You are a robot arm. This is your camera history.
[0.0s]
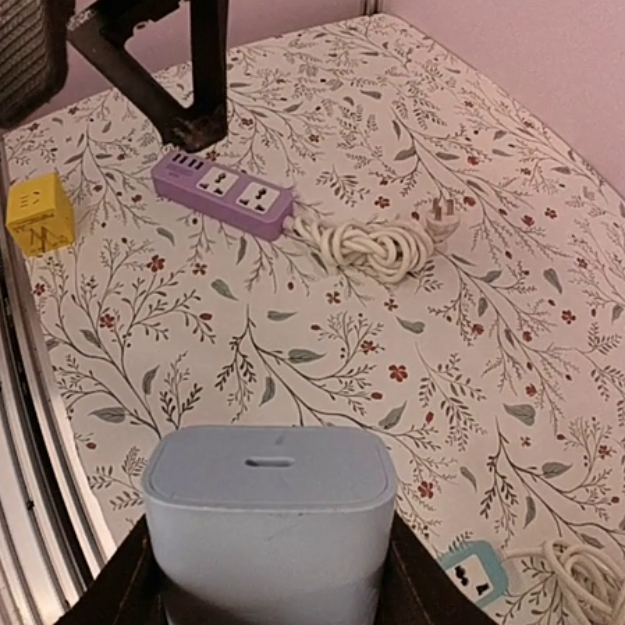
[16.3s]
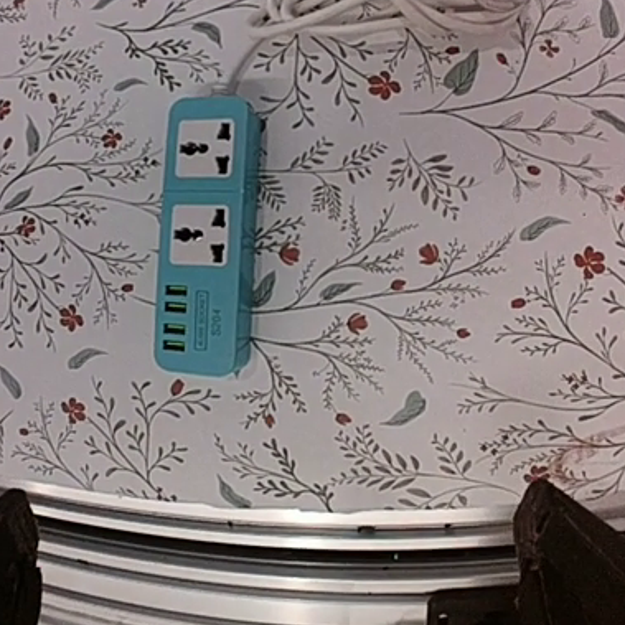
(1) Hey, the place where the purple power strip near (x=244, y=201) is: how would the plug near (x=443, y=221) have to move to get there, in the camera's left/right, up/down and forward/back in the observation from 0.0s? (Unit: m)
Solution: left 0.192, up 0.024 and forward 0.039
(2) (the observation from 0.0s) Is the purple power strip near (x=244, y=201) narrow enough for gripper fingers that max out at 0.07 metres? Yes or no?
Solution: Yes
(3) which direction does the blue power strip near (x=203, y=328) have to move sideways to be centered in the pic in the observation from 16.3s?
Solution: right
